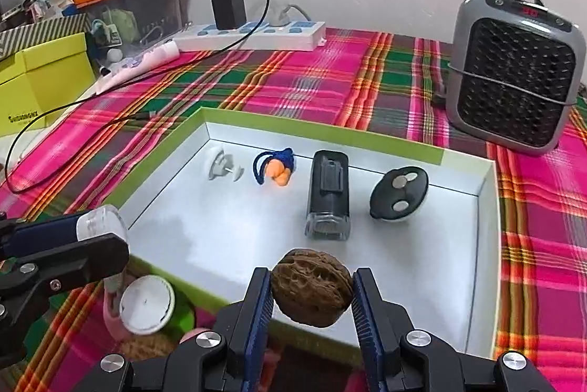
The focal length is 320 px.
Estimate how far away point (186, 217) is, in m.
0.223
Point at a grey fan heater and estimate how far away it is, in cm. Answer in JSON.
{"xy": [516, 55], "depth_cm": 19.8}
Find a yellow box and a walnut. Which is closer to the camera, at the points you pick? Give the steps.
Yellow box: at (43, 77), depth ≈ 33.6 cm
Walnut: at (309, 283), depth ≈ 10.5 cm
Depths: 10.5 < 33.6
Closer: walnut
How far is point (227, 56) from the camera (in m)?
0.441
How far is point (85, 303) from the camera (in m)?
0.176
